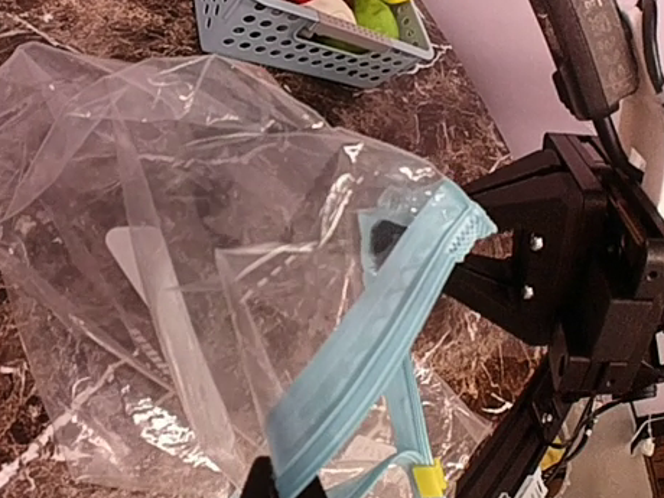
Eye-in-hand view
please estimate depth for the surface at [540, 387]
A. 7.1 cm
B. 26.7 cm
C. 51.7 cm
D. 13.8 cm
C.
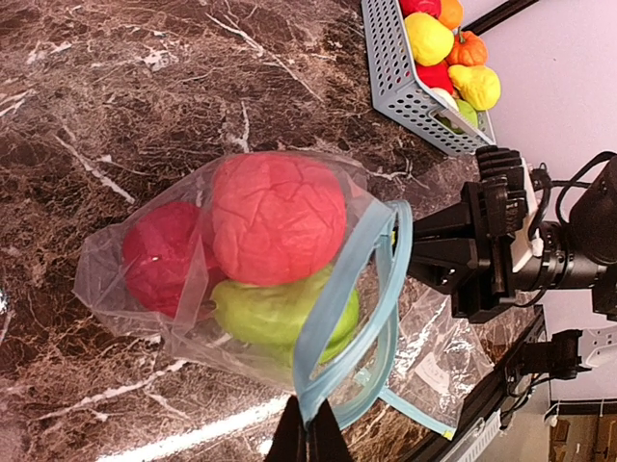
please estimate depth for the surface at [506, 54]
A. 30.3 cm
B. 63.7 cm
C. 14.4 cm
B.
